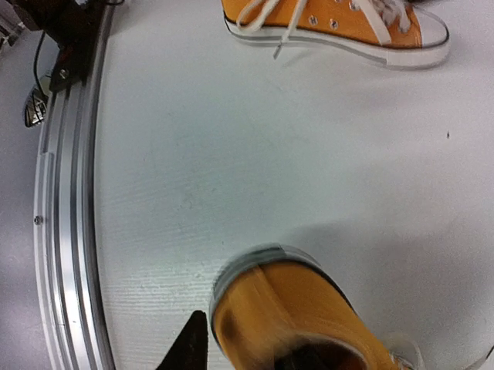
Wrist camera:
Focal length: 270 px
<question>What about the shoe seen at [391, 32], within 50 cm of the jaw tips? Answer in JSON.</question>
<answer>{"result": true}</answer>
